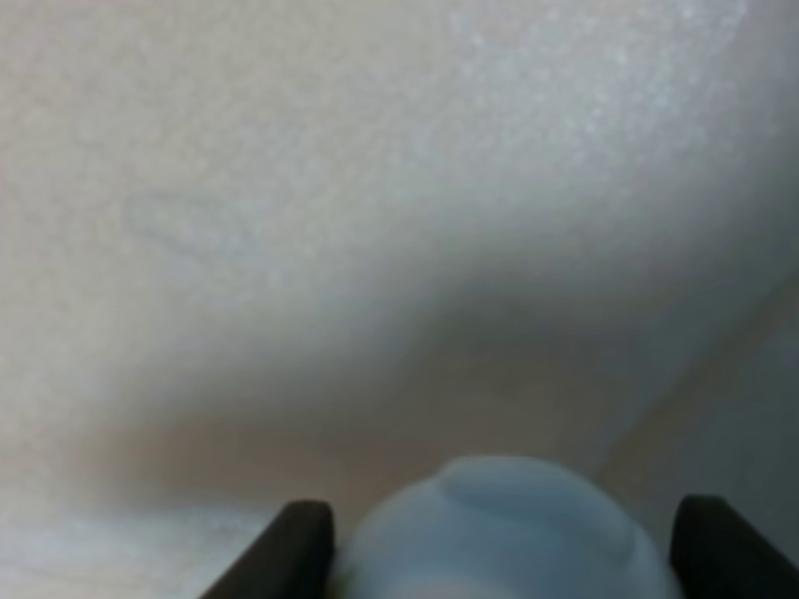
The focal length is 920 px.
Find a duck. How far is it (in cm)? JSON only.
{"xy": [501, 578], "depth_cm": 9.9}
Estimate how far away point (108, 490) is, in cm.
13.8
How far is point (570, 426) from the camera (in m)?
0.142
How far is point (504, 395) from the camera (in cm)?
14.0
